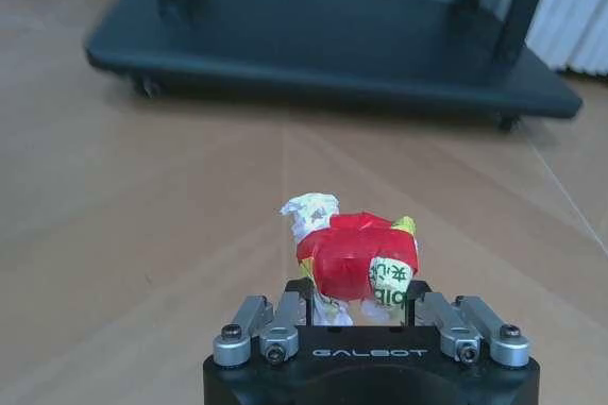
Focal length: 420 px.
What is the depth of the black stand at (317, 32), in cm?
60.5
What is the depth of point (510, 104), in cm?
59.2
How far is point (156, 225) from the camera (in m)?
0.411
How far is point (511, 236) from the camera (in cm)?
49.9
